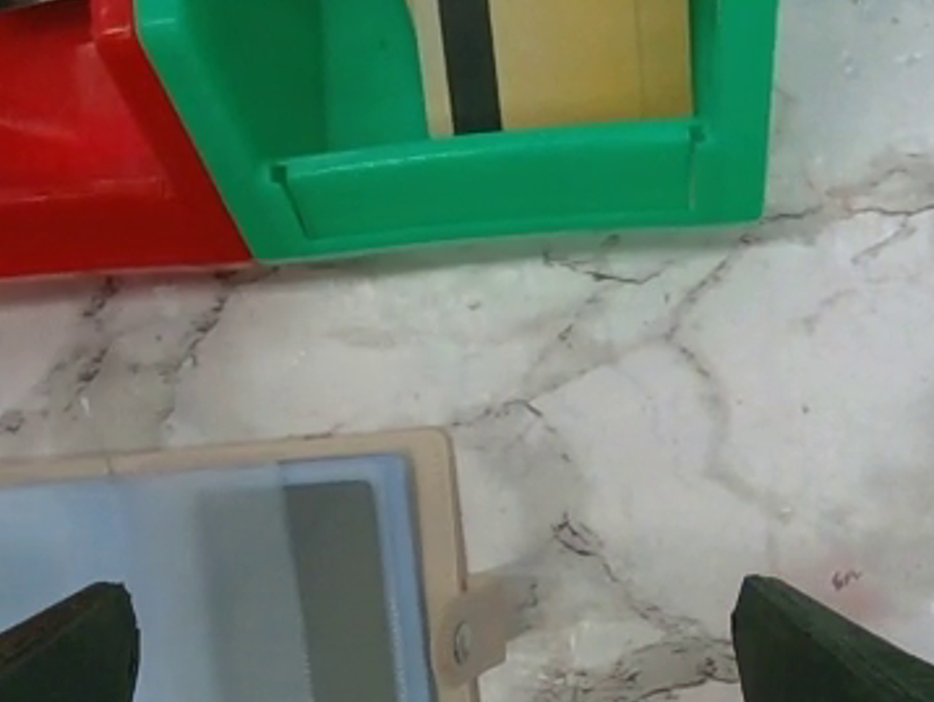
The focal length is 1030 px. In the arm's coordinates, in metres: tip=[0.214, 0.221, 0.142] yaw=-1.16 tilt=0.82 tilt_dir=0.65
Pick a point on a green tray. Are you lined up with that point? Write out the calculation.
Green tray: pixel (272, 16)
Spot straight below the gripper: (573, 508)
Gap right in the image ≈ -0.063 m
Gap up in the image ≈ 0.119 m
Image right, in the arm's axes = (cos(yaw), sin(yaw)) = (cos(-1.16), sin(-1.16)) = (0.399, -0.917)
Image up, in the arm's axes = (-sin(yaw), cos(yaw)) = (0.917, 0.399)
Move = gap right · image right + gap up · image up = -0.063 · (0.399, -0.917) + 0.119 · (0.917, 0.399) = (0.084, 0.105) m
Target = tip + move = (0.214, 0.221) + (0.084, 0.105) = (0.298, 0.326) m
Length of the move = √(0.084² + 0.105²) = 0.134 m
Lined up (within 0.02 m)? 0.134 ≥ 0.02, so no
